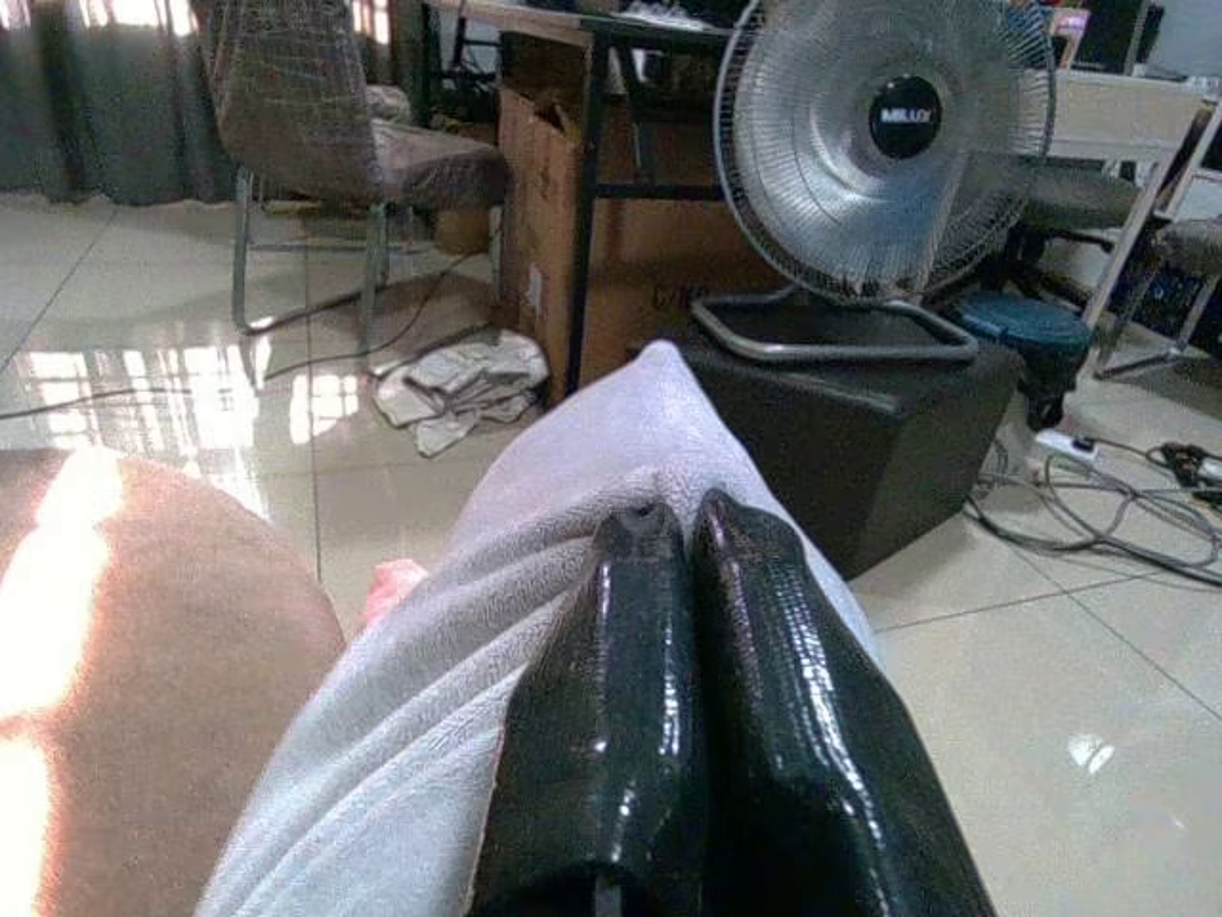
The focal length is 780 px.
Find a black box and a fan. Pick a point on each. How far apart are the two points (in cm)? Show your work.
Black box: pixel (871, 453), depth: about 99.9 cm
Fan: pixel (884, 125), depth: about 93.7 cm
Offset in the image plane: about 39.7 cm
Depth offset = 99.9 - 93.7 = 6.2 cm
Distance = sqrt(offset in the image plane^2 + depth offset^2) = sqrt(39.7^2 + 6.2^2) = 40.2 cm
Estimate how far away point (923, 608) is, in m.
1.102
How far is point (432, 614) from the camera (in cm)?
12.6
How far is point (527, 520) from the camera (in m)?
0.123
